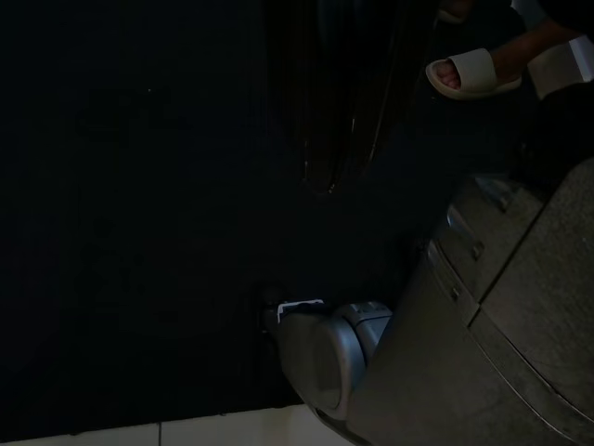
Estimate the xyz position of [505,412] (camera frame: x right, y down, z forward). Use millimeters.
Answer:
(65, 57, 113)

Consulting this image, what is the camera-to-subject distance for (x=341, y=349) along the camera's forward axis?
0.835ft

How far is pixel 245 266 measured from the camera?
2.044ft

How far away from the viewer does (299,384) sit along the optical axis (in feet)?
1.11

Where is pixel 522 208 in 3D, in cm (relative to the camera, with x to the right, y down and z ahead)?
(6.3, -0.6, 10.2)

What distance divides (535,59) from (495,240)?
1.05 m

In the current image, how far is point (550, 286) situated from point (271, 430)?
22.23 inches

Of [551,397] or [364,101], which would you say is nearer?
[364,101]

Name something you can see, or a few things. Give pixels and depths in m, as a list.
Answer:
- sandal (473,69): 0.821 m

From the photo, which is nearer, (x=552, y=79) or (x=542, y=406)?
(x=542, y=406)

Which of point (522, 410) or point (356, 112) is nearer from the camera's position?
point (356, 112)

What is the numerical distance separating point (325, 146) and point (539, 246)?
65 mm

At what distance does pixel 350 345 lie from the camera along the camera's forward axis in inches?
9.96

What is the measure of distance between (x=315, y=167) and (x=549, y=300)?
7.1 centimetres

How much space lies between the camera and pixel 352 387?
239 millimetres

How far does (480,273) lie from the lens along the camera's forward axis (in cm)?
11.9

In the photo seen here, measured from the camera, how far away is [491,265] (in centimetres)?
11.4

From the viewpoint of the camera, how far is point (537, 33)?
78.6 centimetres
